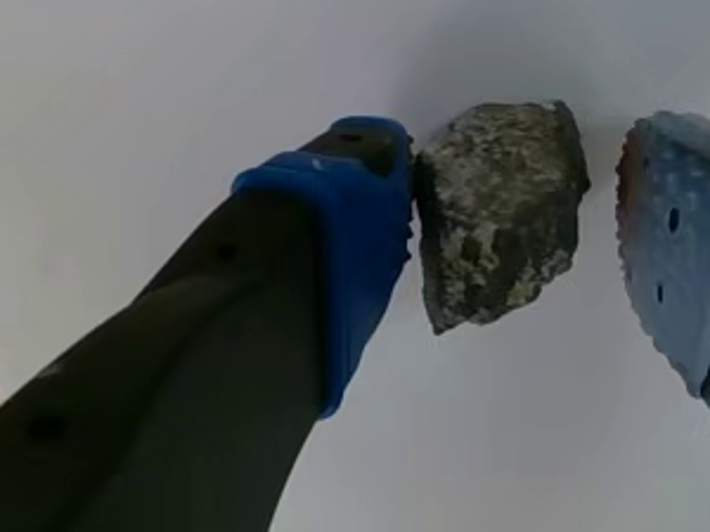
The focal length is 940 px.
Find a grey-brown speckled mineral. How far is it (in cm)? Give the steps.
Location: (502, 176)
Edges: (494, 104), (512, 308)
Span in the image = √((512 - 494)² + (308 - 104)²) = 205 px
Real span ≈ 2.8 cm
Depth = focal length · real span / span in the image = 940 · 2.8 / 205 = 12.8 cm
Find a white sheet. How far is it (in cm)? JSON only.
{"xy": [517, 518], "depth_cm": 14.8}
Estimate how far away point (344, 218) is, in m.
0.111
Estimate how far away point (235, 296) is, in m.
0.091
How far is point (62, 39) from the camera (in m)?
0.117
